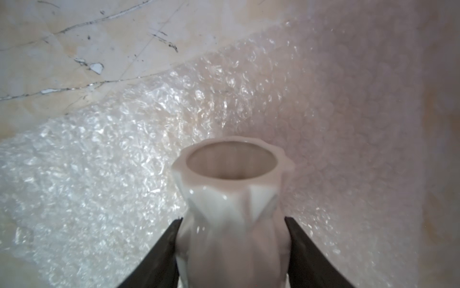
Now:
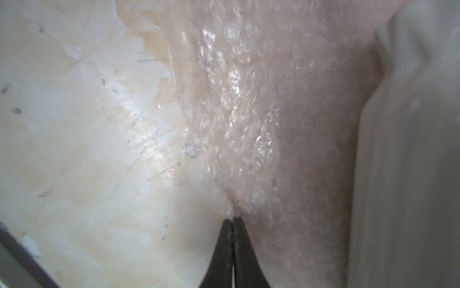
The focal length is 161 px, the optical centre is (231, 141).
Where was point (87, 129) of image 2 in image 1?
out of view
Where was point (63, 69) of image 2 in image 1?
out of view
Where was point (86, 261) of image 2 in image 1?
out of view
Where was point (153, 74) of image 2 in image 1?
out of view
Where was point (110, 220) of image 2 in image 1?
out of view
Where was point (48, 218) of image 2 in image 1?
out of view
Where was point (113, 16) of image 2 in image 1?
out of view
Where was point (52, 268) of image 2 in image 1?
out of view
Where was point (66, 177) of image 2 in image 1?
out of view
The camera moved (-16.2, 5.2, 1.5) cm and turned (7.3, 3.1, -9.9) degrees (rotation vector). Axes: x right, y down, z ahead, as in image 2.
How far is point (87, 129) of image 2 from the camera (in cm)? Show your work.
Same point in image 1: out of view, so can't triangulate
Depth by eye ≈ 8.2 cm
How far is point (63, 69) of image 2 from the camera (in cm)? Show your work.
Same point in image 1: out of view, so can't triangulate
Depth by eye ≈ 7.7 cm
